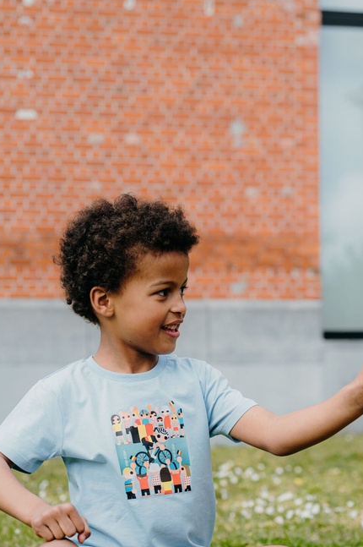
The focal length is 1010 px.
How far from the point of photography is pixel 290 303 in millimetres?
8280

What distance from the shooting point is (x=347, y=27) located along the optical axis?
30.2 ft

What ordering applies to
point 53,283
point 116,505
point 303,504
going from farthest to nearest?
point 53,283
point 303,504
point 116,505

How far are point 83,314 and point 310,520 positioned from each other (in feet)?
7.30

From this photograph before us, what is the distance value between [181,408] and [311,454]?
4343mm

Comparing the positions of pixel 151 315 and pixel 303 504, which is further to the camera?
pixel 303 504

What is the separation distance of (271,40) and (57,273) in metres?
2.60

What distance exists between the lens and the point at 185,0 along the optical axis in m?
8.19

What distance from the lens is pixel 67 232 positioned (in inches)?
123

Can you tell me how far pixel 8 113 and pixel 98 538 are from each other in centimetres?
570

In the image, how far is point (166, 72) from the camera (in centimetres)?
815

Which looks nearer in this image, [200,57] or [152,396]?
[152,396]

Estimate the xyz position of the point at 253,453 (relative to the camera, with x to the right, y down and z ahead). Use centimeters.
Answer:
(51, 128, 712)

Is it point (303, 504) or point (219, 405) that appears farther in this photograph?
point (303, 504)

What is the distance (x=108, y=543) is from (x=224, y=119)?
589cm

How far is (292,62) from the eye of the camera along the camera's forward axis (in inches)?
329

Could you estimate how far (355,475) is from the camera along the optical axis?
20.0ft

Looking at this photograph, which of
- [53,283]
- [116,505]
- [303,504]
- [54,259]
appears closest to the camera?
[116,505]

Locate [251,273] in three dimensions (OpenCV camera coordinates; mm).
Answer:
(574, 0, 8206)

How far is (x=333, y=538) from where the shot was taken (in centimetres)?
439

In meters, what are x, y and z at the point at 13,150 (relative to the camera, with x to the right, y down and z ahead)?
(-1.31, -0.95, 7.95)

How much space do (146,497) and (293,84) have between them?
6.14 m

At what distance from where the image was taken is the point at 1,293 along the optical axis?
787 centimetres
